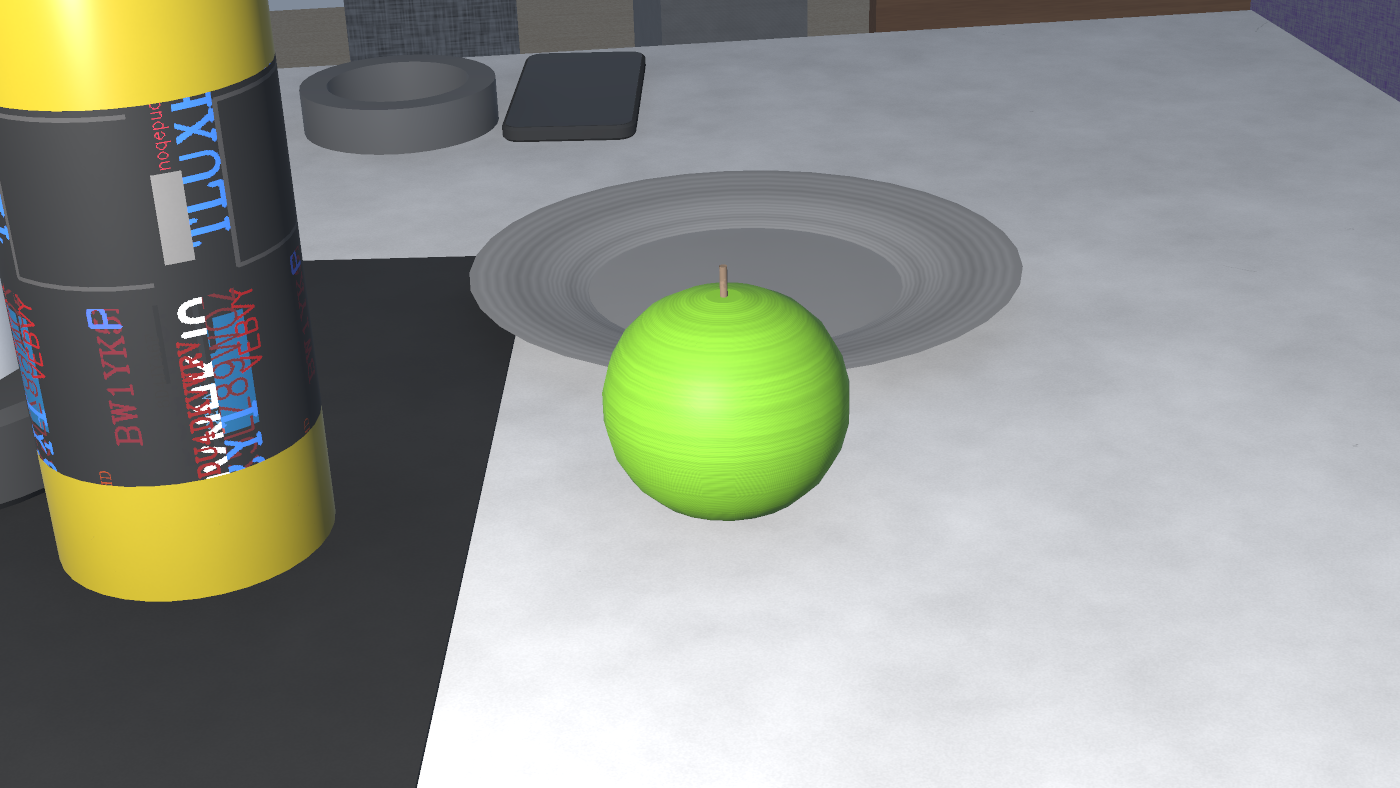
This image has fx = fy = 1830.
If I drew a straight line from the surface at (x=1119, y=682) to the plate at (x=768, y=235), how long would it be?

34.9 centimeters

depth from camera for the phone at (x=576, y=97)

100.3 centimeters

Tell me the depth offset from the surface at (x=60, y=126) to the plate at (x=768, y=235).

31.9 centimeters

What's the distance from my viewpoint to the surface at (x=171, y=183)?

50.6 centimeters

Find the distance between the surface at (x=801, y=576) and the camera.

56.6 centimeters

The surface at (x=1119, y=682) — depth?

51.0 centimeters

